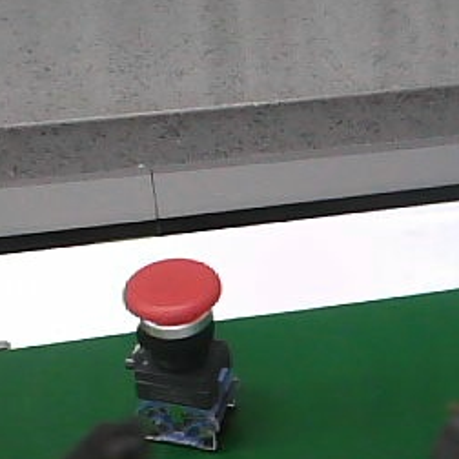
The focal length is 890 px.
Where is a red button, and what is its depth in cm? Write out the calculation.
Pixel: (177, 290)
Opposite edges: (124, 292), (219, 292)
Size in the image = 219 - 124 = 95 px
Physical size ≈ 3.6 cm
Distance = focal length * physical size / size in the image = 890 * 3.6 / 95 = 33.7 cm
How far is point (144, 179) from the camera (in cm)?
61.6
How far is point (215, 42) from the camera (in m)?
0.68
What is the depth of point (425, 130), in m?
0.62
